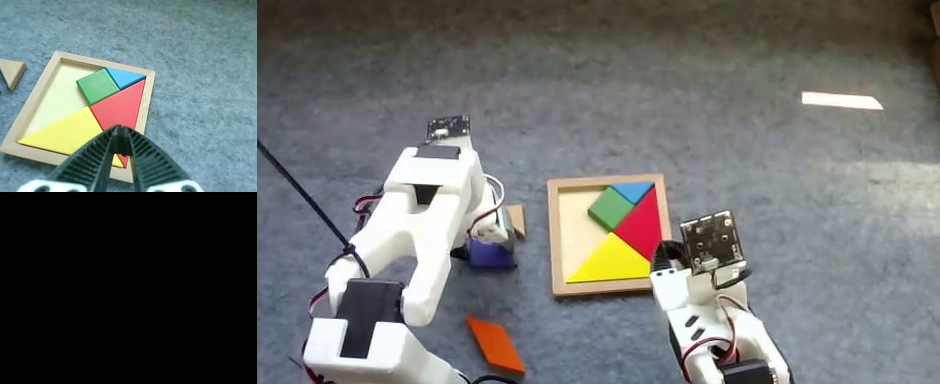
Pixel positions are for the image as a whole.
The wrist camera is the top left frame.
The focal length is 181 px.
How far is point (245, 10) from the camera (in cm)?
29.2
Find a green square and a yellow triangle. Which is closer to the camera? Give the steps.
Green square: at (97, 85), depth ≈ 19.2 cm
Yellow triangle: at (64, 132), depth ≈ 16.4 cm
Comparison: 16.4 < 19.2
Answer: yellow triangle
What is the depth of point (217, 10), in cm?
28.7
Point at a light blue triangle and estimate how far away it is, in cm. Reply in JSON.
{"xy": [125, 77], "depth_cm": 20.0}
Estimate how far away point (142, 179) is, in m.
0.080
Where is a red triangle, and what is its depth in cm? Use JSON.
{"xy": [121, 108], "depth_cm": 18.1}
